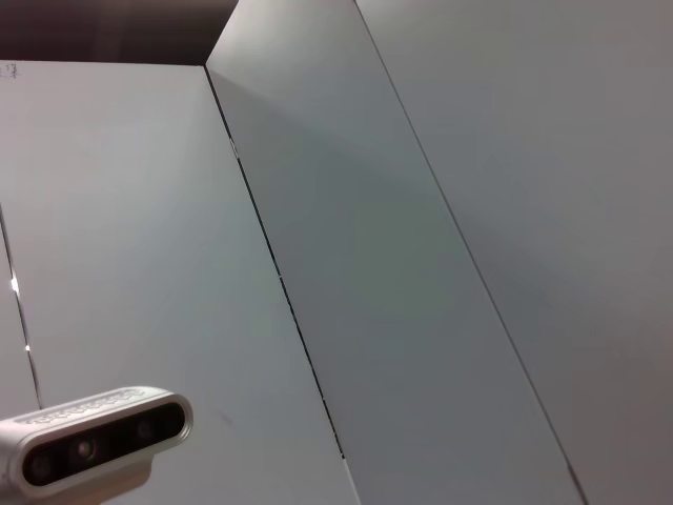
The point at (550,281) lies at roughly 64.7 cm from the camera.
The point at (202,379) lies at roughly 94.9 cm from the camera.
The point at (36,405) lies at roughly 83.9 cm from the camera.
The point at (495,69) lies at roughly 66.1 cm from the camera.
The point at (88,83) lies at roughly 107.5 cm from the camera.
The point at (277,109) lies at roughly 102.0 cm from the camera.
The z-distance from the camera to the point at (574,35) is 58.4 cm.
